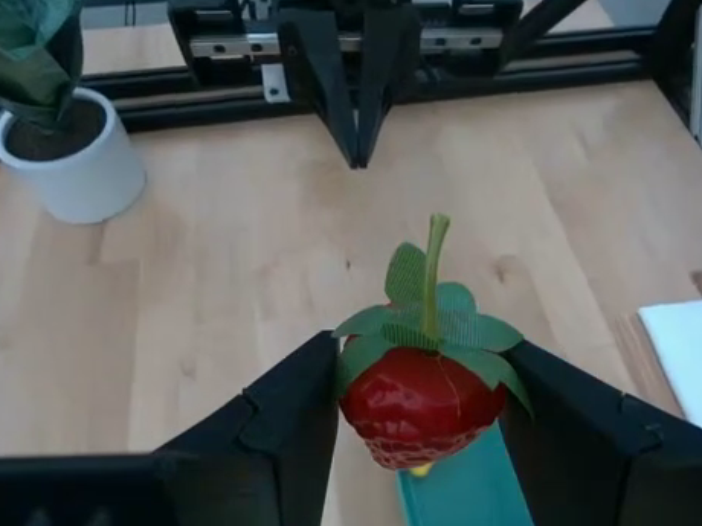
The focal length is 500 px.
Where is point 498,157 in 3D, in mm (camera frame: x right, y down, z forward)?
(147, -105, 487)

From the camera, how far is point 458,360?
8.6 centimetres

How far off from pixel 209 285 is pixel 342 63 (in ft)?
0.775

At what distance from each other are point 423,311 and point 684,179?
0.502 metres

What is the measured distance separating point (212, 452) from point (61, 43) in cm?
38.9

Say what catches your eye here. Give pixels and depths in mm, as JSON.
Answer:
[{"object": "red toy strawberry", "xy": [420, 403], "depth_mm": 81}]

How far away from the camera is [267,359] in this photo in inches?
15.01

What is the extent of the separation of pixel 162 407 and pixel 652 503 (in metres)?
0.362

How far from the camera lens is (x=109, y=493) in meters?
0.036

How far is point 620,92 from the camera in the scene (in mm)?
536

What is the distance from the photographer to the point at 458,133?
1.655ft

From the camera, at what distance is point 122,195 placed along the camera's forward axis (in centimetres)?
45.0

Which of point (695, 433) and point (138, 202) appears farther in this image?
point (138, 202)

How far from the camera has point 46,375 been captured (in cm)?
37.6

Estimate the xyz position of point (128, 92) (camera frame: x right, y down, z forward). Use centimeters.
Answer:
(-22.8, -17.6, 52.1)

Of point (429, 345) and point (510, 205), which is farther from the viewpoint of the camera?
point (510, 205)

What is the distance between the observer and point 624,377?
366mm

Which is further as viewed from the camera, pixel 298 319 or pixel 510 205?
pixel 510 205
